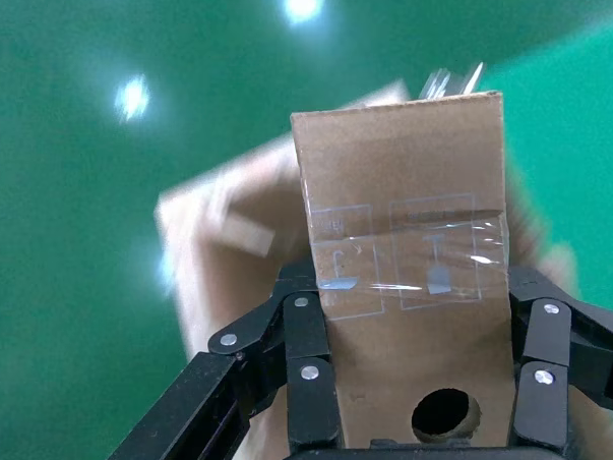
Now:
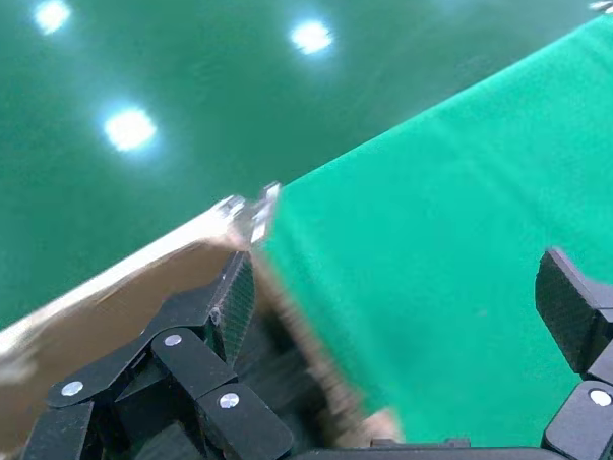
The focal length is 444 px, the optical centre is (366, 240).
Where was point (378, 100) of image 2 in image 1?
[525, 32]
